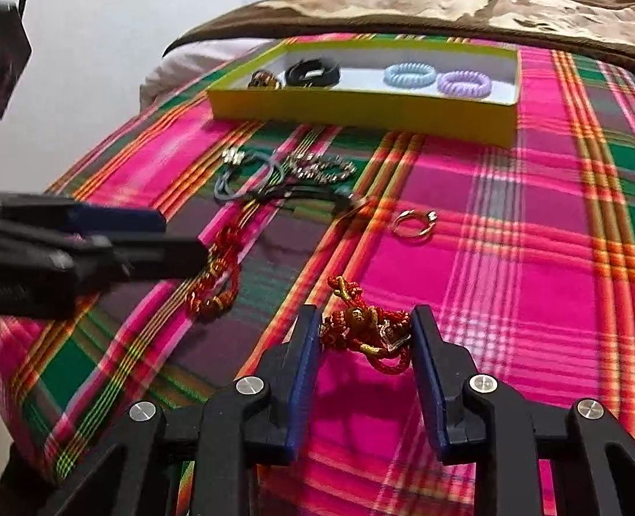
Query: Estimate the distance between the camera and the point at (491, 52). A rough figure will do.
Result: About 283 mm.
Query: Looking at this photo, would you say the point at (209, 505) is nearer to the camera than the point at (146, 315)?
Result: yes
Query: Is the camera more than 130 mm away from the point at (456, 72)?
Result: yes
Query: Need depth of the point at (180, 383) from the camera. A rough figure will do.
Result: Looks like 143 mm.
